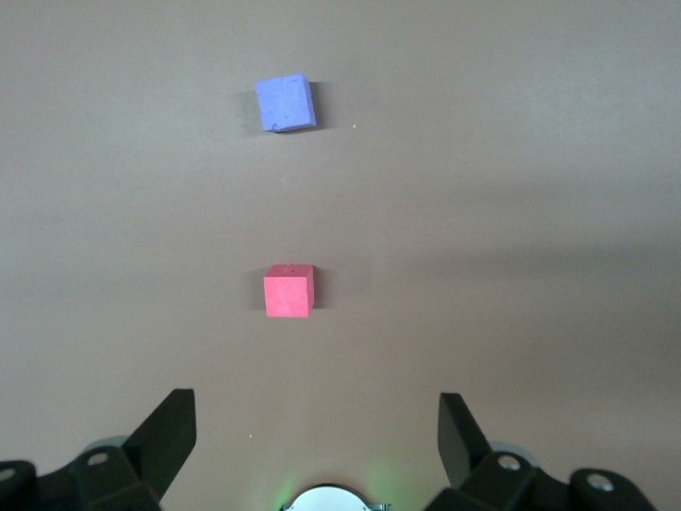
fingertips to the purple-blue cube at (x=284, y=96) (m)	0.432
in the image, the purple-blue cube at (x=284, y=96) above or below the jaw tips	above
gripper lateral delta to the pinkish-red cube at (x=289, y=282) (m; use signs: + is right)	-0.064
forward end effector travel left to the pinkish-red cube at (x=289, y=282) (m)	0.402
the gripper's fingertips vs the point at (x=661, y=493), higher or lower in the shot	higher
